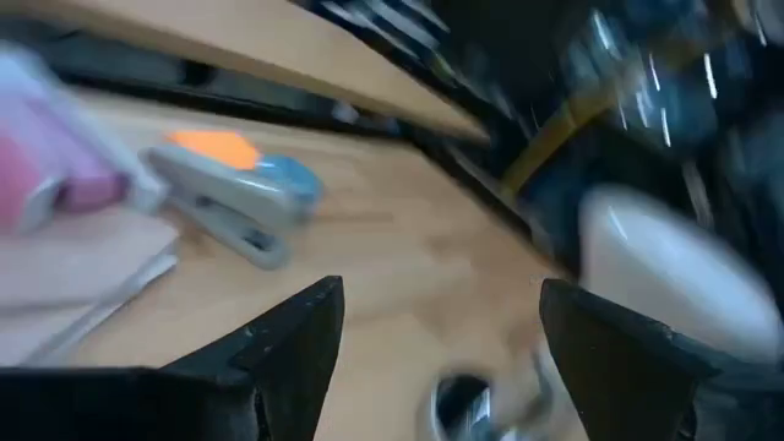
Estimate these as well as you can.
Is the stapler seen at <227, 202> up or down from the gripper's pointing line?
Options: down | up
down
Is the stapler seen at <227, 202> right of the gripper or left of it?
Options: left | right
left
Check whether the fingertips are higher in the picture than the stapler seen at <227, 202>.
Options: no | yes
no
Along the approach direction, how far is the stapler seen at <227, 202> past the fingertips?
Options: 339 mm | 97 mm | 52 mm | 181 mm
181 mm
